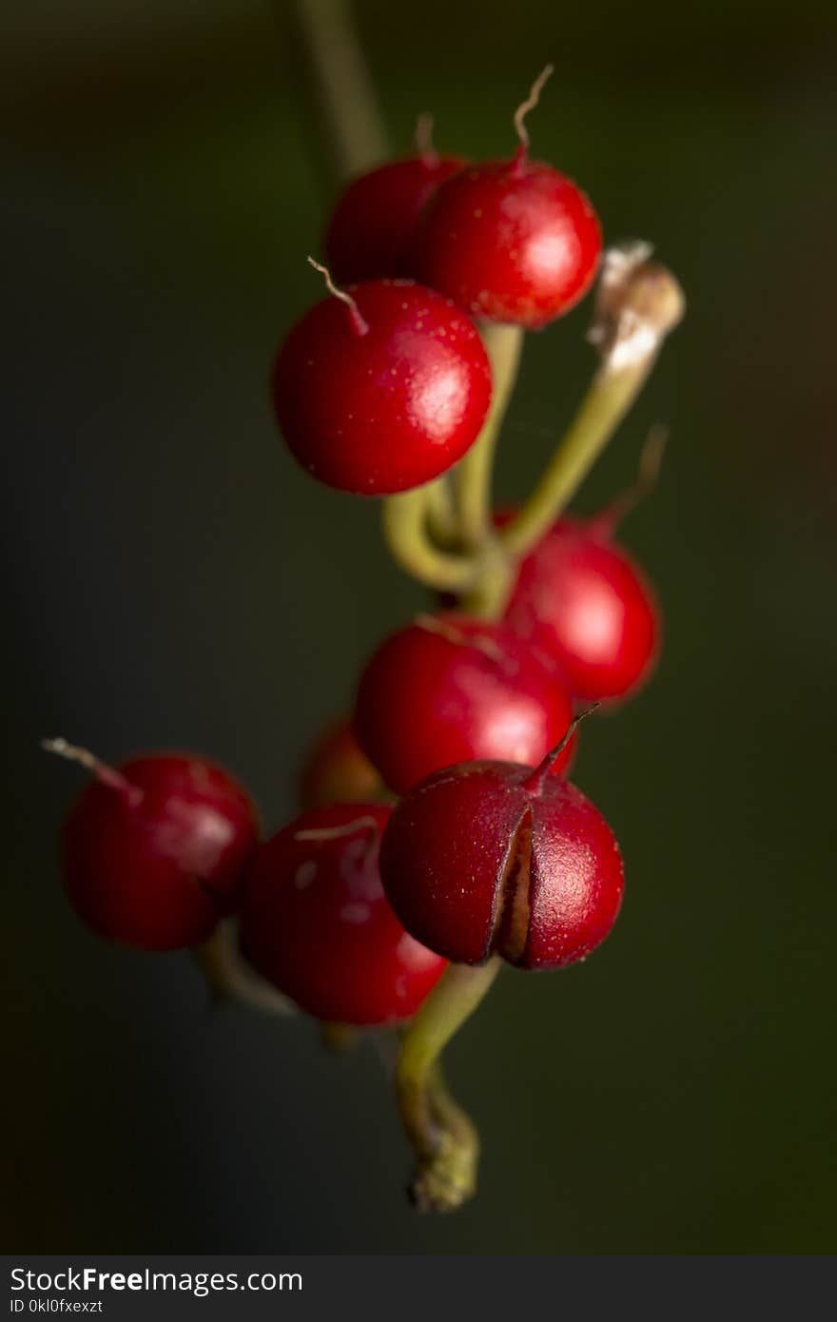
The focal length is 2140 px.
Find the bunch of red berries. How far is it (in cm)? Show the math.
Position in the image: (440, 682)
Endpoints: (417, 1198), (544, 80)
Size in pixels = √((544 - 417)² + (1198 - 80)²) = 1125 px
True size ≈ 2.8 cm
Depth = focal length × true size / size in pixels = 2140 × 2.8 / 1125 = 5.3 cm
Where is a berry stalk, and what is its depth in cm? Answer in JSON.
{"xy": [611, 386], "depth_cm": 5.9}
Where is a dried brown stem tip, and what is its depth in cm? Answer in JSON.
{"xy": [633, 305], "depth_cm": 5.8}
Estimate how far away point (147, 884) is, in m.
0.056
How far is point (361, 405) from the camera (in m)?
0.049
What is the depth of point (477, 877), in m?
0.047
